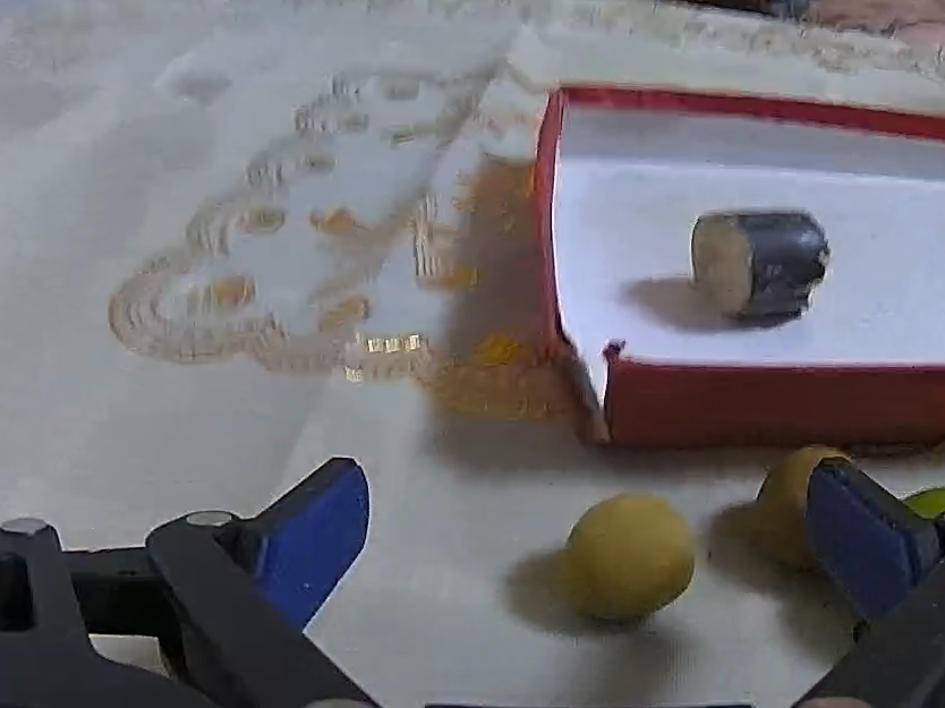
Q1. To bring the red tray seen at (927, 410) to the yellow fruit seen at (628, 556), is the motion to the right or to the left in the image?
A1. left

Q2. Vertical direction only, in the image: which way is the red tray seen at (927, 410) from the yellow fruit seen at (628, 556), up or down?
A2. up

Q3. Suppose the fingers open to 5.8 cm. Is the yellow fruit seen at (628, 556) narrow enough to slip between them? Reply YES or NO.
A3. YES

